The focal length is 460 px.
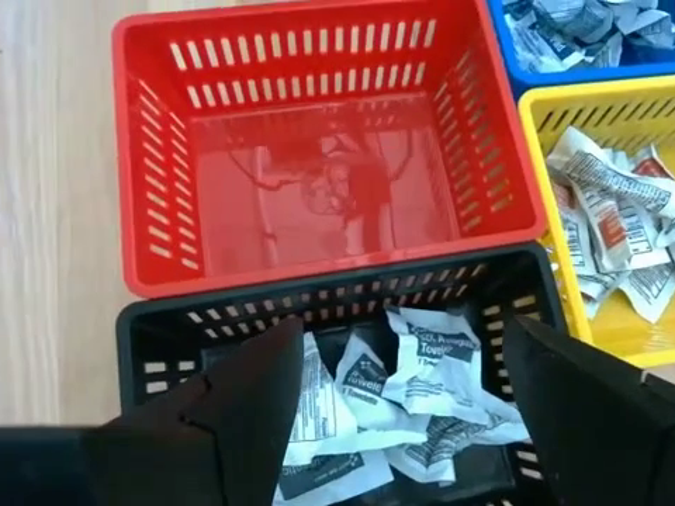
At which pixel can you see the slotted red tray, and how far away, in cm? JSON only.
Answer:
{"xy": [326, 155], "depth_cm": 22.9}

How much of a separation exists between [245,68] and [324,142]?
0.05m

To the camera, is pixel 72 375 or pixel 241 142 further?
pixel 241 142

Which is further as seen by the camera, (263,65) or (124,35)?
(263,65)

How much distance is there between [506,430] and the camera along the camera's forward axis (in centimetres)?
17.8

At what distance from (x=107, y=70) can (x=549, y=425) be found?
0.836 feet

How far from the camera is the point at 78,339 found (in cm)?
20.4

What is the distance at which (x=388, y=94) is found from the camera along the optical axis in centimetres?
23.7

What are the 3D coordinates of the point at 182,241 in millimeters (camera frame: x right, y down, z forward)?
(-66, -5, 196)

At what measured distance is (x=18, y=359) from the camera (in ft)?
0.66

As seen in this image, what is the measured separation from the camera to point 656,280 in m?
0.21

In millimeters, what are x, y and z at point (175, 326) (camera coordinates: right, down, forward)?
(-60, 27, 172)

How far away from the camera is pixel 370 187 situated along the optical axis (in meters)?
0.23

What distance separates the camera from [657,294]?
0.21 metres

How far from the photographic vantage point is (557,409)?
8.0 centimetres

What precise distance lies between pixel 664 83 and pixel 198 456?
8.74 inches

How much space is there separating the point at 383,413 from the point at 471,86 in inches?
5.72

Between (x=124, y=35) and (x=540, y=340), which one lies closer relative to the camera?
(x=540, y=340)
